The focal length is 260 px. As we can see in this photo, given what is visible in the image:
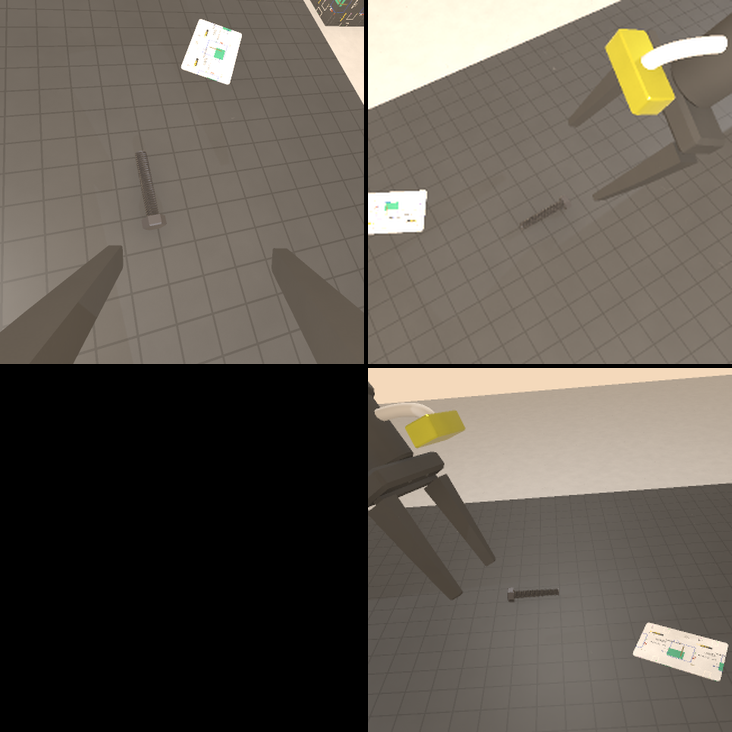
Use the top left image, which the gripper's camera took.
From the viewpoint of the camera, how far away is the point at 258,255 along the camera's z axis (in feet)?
0.674

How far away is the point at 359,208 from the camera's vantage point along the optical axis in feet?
0.776

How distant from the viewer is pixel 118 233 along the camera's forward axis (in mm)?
197

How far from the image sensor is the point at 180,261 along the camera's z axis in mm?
195

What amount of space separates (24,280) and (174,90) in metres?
0.200

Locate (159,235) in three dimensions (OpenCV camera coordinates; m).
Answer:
(-0.017, 0.041, 0.201)

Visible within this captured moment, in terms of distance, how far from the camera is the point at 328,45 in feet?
1.075

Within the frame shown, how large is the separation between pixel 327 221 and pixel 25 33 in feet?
1.097

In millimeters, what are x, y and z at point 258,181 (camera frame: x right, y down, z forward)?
(69, 0, 232)

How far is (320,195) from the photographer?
236 mm

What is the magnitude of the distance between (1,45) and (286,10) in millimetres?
337

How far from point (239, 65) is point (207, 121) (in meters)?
0.090

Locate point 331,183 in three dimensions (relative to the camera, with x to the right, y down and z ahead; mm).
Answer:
(144, 1, 244)

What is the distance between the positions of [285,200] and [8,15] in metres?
0.322

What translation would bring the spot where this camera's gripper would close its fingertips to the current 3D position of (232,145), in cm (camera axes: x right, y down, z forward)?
(3.9, -7.8, 9.3)

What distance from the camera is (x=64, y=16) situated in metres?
0.277

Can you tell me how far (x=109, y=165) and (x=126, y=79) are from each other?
0.311 feet

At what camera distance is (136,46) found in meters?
0.275

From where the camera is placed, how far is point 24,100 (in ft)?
0.755

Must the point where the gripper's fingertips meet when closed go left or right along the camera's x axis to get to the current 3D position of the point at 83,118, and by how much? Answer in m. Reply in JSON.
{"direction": "left", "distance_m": 0.094}
